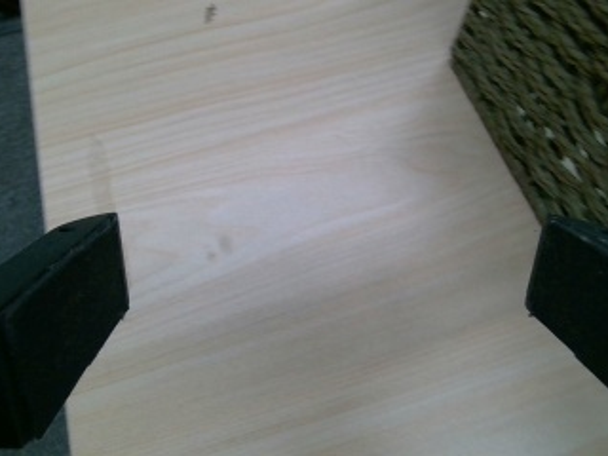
Give the depth of the basket wall seen at (580, 114) relative to the camera.
Answer:
That's 16.1 centimetres.
what depth is point (409, 232) at
Answer:
20.0 centimetres.
Depth of point (580, 234) from the viewer?
Answer:
The camera is 8.0 centimetres from point (580, 234).
How much distance lies between the basket wall seen at (580, 114) and point (525, 270), point to point?
Answer:
About 7.2 centimetres.
Tell me the distance from the viewpoint to point (477, 211).
Answer:
Somewhere near 20.3 centimetres.
